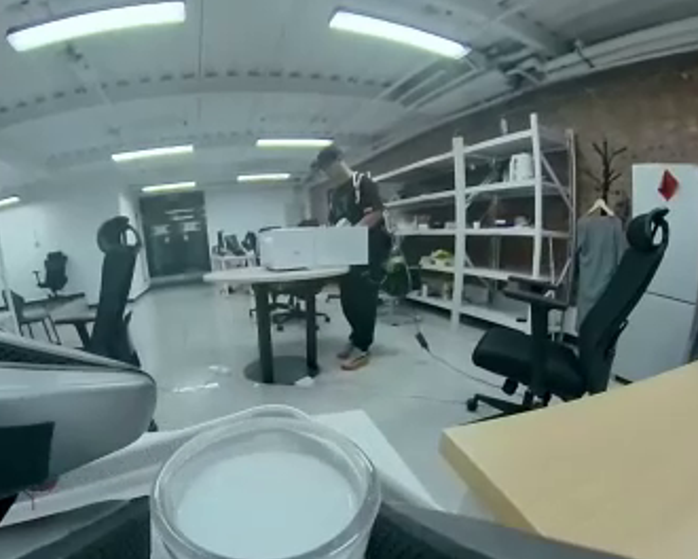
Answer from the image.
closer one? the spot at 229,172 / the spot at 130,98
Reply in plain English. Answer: The nearer to the camera, of the spot at 229,172 and the spot at 130,98, is the spot at 130,98.
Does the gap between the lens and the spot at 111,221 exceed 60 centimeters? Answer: yes
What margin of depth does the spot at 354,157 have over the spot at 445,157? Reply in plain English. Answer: The offset in depth of the spot at 354,157 relative to the spot at 445,157 is 271 centimeters.
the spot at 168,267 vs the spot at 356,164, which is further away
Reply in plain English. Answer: Of the spot at 168,267 and the spot at 356,164, the one with the larger depth is the spot at 356,164.
